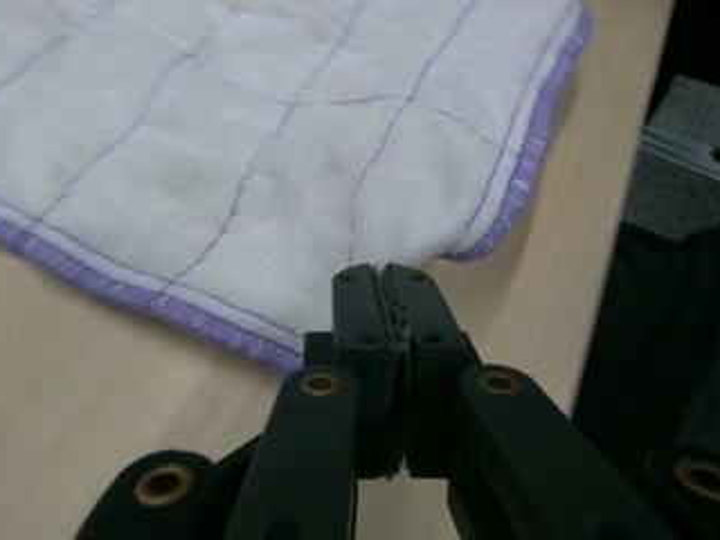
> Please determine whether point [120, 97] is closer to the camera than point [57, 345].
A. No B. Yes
A
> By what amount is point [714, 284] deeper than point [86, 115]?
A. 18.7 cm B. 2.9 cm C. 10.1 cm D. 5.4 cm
C
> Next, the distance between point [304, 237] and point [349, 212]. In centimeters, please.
1.5 cm
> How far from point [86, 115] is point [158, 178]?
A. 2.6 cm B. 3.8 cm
B
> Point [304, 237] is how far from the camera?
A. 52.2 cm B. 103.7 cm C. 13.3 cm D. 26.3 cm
C
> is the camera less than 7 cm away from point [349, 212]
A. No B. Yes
A
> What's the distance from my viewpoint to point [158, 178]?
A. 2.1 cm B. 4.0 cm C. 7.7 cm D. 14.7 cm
D
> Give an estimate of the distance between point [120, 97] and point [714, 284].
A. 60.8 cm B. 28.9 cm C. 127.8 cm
B
